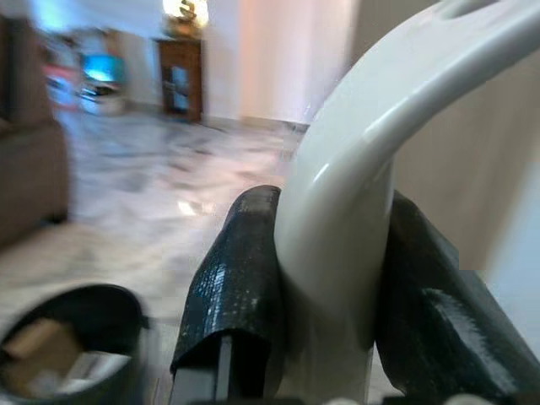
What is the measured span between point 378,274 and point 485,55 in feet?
0.148

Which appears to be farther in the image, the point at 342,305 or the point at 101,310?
the point at 101,310

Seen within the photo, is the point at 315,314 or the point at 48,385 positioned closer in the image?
the point at 315,314

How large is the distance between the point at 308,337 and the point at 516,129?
0.965 metres

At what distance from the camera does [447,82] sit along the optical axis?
0.216 feet

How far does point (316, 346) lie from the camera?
0.218 feet

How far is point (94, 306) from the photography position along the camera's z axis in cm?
85.5

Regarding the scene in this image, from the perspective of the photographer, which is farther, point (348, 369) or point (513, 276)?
point (513, 276)

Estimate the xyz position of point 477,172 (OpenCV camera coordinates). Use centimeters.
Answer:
(52.3, -6.7, 86.3)

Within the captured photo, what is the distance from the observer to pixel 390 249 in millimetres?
65

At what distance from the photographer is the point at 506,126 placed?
2.678 ft

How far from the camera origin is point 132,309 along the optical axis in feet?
2.667

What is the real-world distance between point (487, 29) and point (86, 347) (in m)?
1.050

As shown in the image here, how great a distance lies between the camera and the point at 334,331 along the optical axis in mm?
64

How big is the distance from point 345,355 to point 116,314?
916mm

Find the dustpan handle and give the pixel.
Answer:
(355, 212)

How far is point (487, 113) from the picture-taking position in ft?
2.673

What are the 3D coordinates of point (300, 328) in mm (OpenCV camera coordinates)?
(6, 25, 65)
